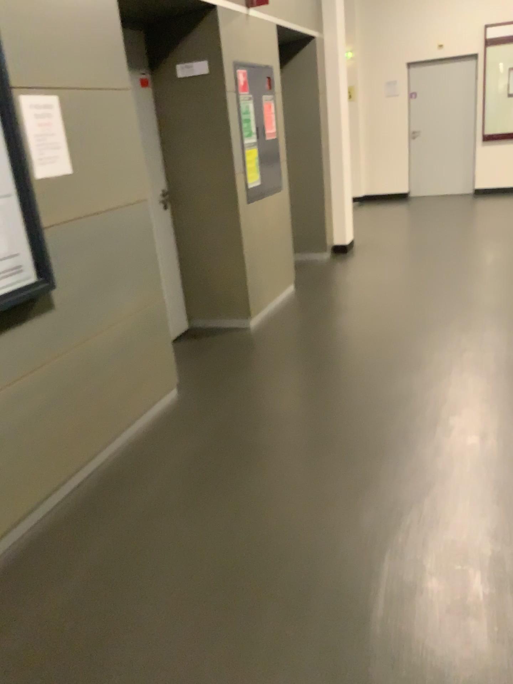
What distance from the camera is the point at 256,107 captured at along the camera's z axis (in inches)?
166

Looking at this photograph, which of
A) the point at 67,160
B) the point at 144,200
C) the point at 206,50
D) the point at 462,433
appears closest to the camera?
the point at 67,160

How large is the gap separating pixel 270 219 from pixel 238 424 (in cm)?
210

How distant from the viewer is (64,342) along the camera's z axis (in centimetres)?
237

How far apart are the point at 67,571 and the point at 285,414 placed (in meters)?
1.30

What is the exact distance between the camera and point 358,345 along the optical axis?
367 centimetres

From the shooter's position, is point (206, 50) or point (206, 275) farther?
point (206, 275)

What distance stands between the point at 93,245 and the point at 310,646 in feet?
5.86

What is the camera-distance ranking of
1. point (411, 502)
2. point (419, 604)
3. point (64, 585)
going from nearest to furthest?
1. point (419, 604)
2. point (64, 585)
3. point (411, 502)

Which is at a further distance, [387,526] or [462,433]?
[462,433]

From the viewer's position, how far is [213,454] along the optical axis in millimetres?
2631

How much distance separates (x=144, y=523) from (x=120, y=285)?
3.65ft

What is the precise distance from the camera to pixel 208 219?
3977 mm

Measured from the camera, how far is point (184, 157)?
389cm

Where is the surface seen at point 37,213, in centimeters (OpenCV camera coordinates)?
(-83, -46, 220)

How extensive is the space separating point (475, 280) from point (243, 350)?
7.03 ft

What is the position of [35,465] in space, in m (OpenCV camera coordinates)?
(-0.85, 0.51, 2.23)

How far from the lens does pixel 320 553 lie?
1957 millimetres

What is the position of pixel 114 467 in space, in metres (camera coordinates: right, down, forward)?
(-0.63, 0.60, 2.60)

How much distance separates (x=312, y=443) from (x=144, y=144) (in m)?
1.91

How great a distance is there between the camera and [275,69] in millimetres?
4414

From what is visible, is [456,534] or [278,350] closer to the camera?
[456,534]

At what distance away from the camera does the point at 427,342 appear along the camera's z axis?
11.8 ft
